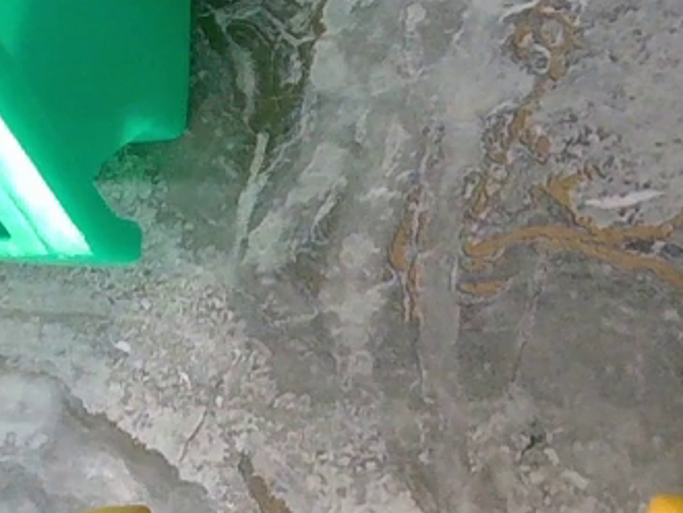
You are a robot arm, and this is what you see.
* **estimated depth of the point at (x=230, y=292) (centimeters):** 14.6
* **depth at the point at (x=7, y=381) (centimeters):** 16.8
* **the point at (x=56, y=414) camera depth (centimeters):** 16.1
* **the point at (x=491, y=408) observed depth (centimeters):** 12.3
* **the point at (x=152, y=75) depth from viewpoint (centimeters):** 13.7
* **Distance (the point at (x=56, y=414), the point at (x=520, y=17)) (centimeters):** 11.4
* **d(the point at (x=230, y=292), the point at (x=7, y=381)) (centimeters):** 5.6
